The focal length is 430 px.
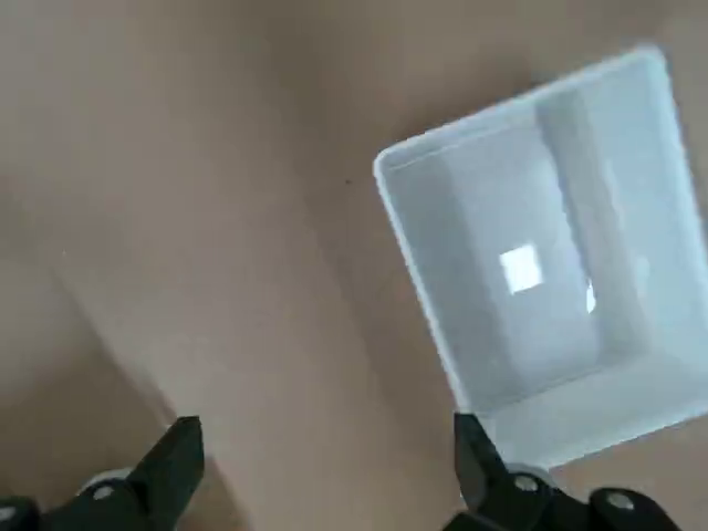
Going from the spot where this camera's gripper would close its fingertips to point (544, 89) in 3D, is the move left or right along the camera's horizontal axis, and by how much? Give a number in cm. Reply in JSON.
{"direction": "right", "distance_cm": 16.3}

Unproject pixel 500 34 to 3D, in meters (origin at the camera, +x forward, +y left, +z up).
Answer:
(0.414, -0.141, 0.227)

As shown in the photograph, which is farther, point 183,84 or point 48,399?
point 48,399

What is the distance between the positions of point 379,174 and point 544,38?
23.8 cm

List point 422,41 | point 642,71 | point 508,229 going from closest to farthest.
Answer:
point 642,71 < point 422,41 < point 508,229

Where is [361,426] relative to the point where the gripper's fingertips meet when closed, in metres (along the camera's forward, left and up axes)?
(0.331, -0.015, -0.126)

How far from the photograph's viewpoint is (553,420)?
434 millimetres

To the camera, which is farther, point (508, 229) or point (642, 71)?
point (508, 229)

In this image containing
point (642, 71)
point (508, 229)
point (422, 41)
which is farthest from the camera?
point (508, 229)

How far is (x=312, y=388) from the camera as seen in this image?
0.476 m

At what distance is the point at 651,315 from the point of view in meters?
0.453

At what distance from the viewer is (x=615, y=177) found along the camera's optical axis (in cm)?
42.2

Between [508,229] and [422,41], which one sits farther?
[508,229]

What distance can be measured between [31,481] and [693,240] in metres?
0.721

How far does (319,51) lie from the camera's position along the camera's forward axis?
41.2 cm

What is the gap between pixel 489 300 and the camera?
0.463m

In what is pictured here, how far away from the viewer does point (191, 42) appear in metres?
0.407

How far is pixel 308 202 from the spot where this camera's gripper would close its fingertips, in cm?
31.0

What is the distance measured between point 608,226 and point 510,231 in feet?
0.346

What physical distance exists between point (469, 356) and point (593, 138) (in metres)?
0.260

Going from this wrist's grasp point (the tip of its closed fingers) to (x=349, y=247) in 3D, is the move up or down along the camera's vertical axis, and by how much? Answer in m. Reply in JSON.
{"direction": "up", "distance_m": 0.076}

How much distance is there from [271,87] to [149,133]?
0.129 meters

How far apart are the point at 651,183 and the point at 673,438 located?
0.321 metres

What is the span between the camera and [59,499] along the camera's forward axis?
0.492 m

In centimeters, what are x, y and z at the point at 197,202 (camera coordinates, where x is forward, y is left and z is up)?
(43.5, 16.1, 6.6)

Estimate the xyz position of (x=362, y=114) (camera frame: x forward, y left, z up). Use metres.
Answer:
(0.424, -0.007, 0.152)

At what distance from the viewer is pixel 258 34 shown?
408 millimetres
